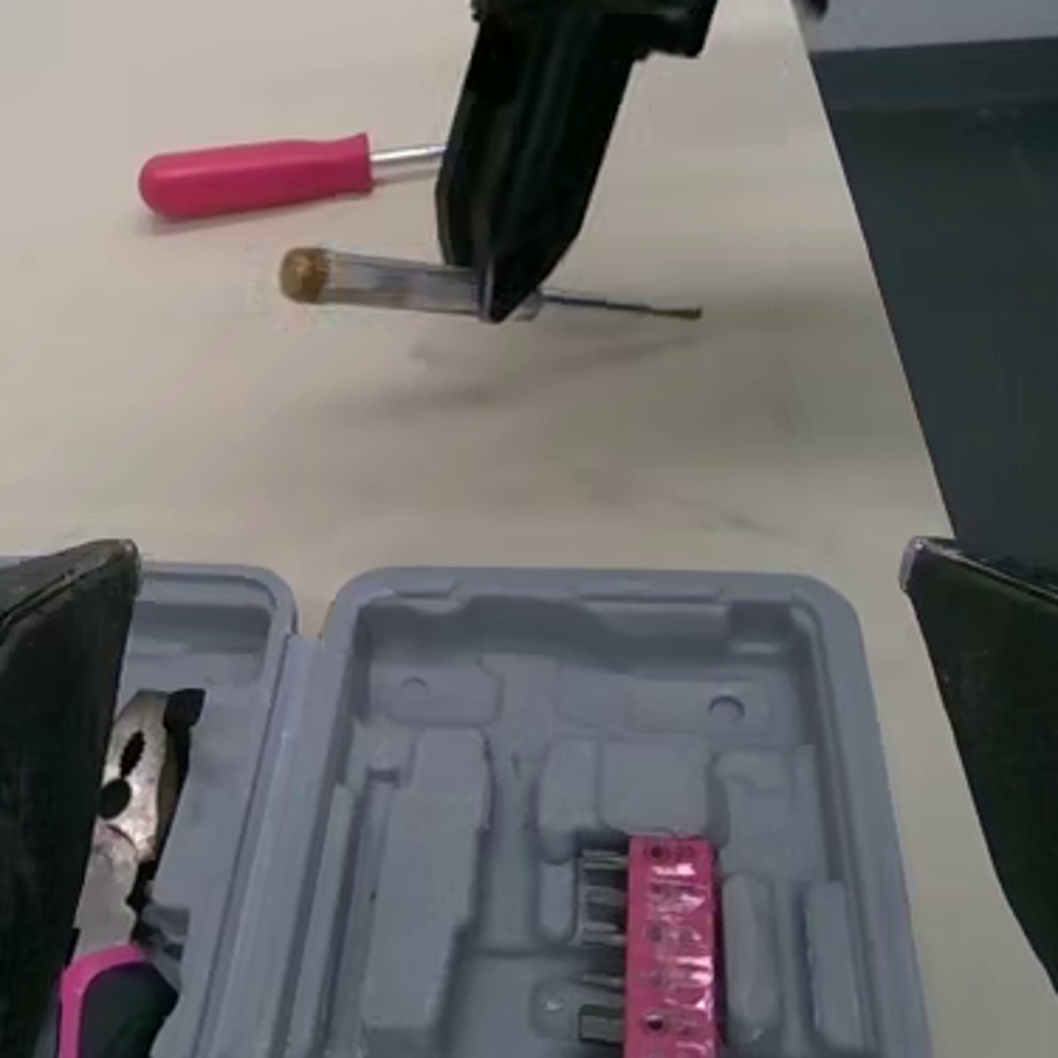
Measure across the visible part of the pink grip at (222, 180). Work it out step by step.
Real span ≈ 8.3 cm
Endpoints: (139, 191), (369, 162)
Span in pixels = √((369 - 139)² + (191 - 162)²) = 232 px
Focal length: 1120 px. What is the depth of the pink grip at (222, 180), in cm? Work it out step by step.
Distance = focal length · real span / span in pixels = 1120 · 8.3 / 232 = 40.1 cm
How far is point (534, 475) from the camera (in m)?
0.30
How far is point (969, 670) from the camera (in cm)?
9.1
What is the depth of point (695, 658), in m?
0.25
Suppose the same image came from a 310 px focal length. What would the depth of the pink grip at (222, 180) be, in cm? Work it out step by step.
Distance = focal length · real span / span in pixels = 310 · 8.3 / 232 = 11.1 cm
